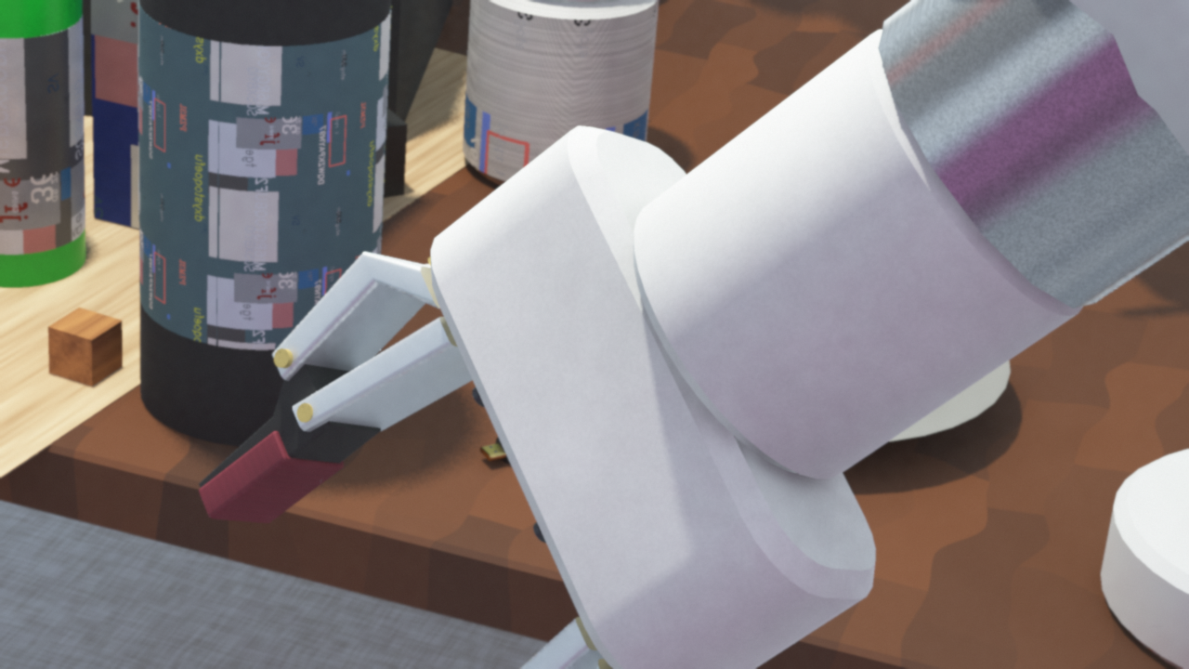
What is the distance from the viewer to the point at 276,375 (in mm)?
935

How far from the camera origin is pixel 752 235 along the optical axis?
0.513 m

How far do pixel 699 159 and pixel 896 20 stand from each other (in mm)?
702

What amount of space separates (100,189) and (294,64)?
24.5 centimetres

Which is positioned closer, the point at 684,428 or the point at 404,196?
the point at 684,428

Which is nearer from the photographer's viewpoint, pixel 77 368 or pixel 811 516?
pixel 811 516

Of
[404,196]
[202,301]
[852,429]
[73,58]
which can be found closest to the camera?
[852,429]

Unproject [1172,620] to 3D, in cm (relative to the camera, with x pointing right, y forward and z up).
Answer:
(18.9, 85.5, -9.4)

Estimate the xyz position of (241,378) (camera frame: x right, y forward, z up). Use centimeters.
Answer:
(-12.7, 93.4, -1.6)

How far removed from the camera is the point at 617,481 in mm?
536

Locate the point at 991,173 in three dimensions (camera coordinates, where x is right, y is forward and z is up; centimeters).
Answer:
(7.5, 49.0, 3.0)

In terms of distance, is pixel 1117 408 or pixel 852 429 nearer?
pixel 852 429

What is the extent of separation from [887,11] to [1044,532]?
0.546m

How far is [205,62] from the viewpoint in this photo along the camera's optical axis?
0.882 m

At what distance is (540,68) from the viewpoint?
44.61 inches

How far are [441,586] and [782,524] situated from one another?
1.304 feet

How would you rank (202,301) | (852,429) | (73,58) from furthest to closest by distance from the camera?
(73,58) → (202,301) → (852,429)

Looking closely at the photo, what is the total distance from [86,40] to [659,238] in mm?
714

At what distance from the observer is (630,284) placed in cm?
54.0

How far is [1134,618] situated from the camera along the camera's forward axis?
87.1 centimetres

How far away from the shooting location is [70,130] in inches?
40.61

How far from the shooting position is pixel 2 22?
0.995 m

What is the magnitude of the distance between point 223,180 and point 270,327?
58mm
